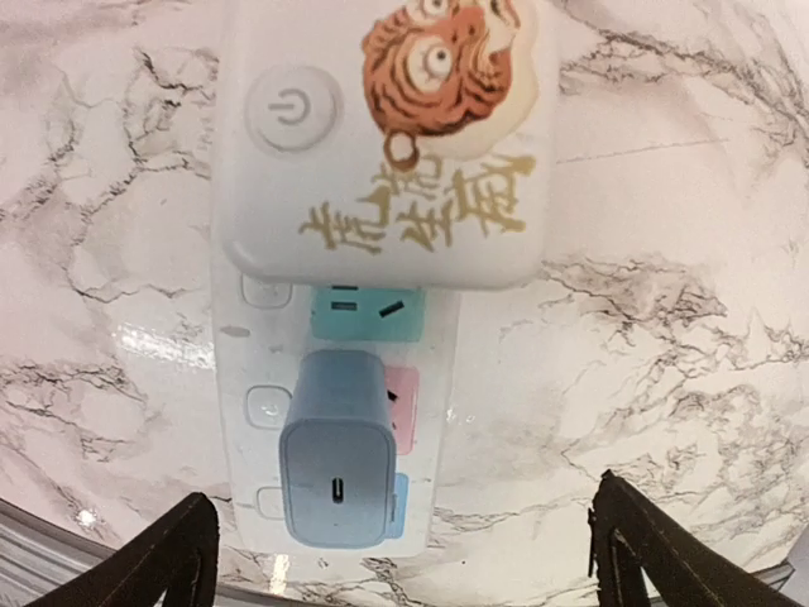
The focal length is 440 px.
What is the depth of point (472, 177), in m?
0.066
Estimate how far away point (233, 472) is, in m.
0.142
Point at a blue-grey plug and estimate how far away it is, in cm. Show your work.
Pixel: (338, 445)
Edge pixels: (279, 449), (395, 449)
Size in pixels = 395 - 279 = 116 px
Physical size ≈ 2.7 cm
Distance = focal length * physical size / size in pixels = 440 * 2.7 / 116 = 10.2 cm
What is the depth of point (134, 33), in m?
0.127
